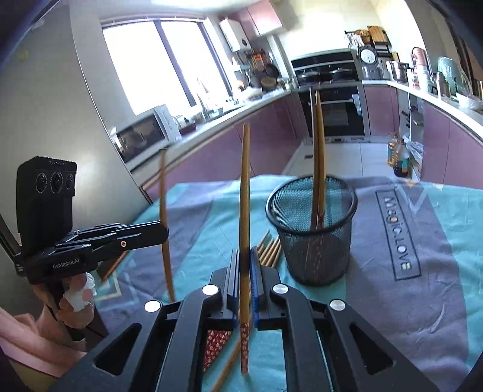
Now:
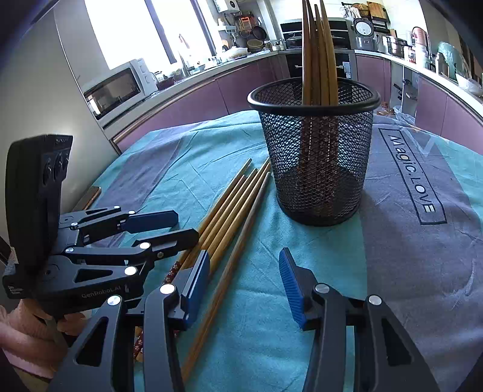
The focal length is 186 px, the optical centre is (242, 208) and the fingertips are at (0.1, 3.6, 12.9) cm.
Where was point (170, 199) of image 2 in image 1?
[205, 259]
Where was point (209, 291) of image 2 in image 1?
[234, 338]
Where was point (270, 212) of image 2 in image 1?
[281, 275]
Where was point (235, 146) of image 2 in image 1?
[256, 215]
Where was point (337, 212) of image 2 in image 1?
[327, 276]
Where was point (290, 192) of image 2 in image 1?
[293, 266]
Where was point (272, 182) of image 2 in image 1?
[283, 254]
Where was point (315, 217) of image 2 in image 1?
[311, 281]
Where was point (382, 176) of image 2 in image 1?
[370, 242]
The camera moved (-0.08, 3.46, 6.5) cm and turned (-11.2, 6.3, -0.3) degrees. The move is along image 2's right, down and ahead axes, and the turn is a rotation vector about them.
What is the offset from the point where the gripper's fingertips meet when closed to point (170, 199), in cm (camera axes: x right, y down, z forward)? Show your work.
Same point in image 1: (205, 259)
Lens distortion: too large to triangulate
Estimated depth ~ 20.1 cm
Right of the camera ~ -8.2 cm
Down from the camera ~ -1.1 cm
From the fingertips = (right, down, depth) - fingertips = (-8.2, -1.1, 20.1) - (0.1, 3.6, 12.9) = (-8.3, -4.7, 7.2) cm
Between the fingers? no
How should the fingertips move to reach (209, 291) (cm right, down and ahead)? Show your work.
Same point in image 1: (234, 338)
Lens distortion: too large to triangulate
Estimated depth ~ 11.8 cm
Right of the camera ~ -2.3 cm
Down from the camera ~ 5.7 cm
From the fingertips = (right, down, depth) - fingertips = (-2.3, 5.7, 11.8) - (0.1, 3.6, 12.9) = (-2.4, 2.1, -1.1) cm
Between the fingers? maybe
